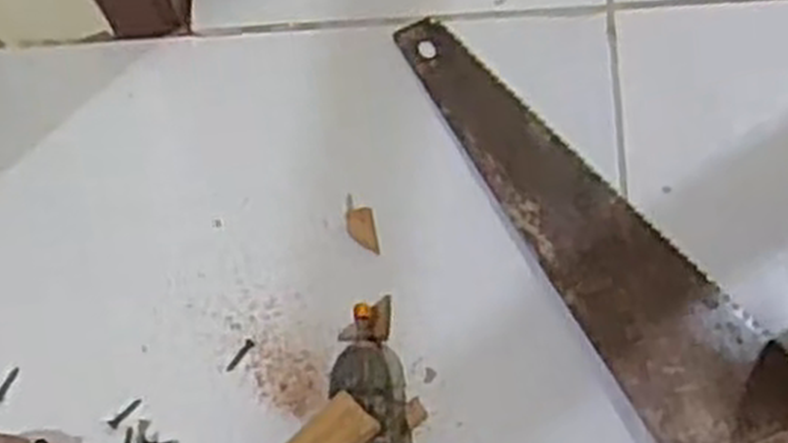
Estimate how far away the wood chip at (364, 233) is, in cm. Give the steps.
Opposite edges: (364, 206), (374, 254)
Real size ≈ 3.2 cm
Size in the image = √((374 − 364)² + (254 − 206)²) = 49 px
Focal length ≈ 1050 px
Depth = focal length × real size / size in the image = 1050 × 3.2 / 49 = 68.6 cm
